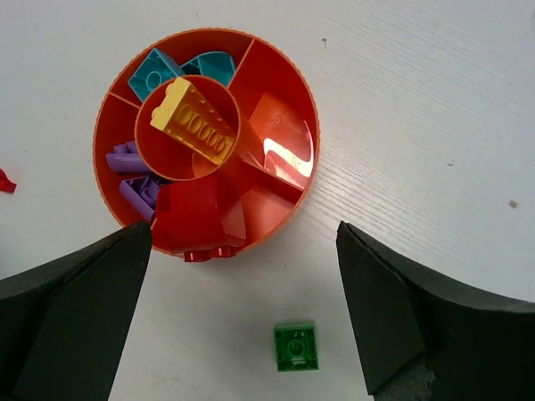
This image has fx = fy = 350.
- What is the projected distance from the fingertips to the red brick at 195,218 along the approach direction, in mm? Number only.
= 21
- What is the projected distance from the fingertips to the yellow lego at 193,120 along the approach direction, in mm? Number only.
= 90
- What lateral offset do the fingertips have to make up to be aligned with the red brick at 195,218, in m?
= 0.026 to the left
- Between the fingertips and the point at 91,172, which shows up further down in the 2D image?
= the fingertips
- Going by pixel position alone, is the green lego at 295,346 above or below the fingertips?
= below
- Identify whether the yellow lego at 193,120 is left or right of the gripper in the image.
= left
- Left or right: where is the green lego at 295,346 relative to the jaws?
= right
